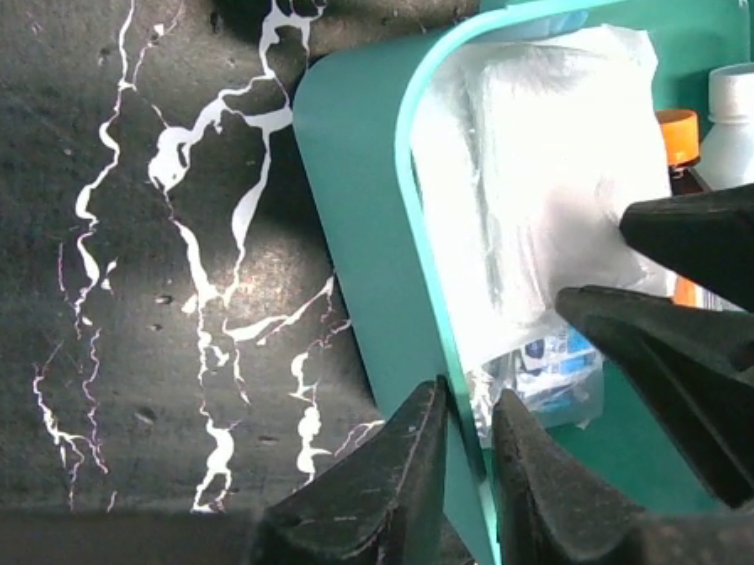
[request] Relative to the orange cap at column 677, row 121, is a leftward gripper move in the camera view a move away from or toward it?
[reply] Away from
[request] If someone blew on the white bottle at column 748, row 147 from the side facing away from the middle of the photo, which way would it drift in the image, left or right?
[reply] Left
